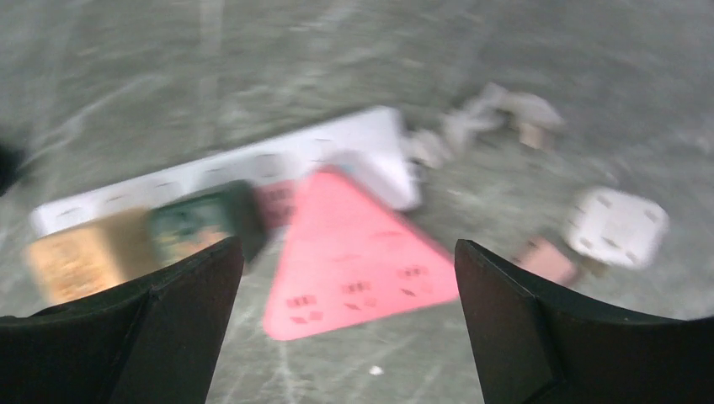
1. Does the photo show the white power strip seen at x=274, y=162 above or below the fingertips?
The white power strip seen at x=274, y=162 appears above the fingertips in the photo.
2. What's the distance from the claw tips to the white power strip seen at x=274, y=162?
The straight-line distance between the gripper tips and the white power strip seen at x=274, y=162 is 148 mm.
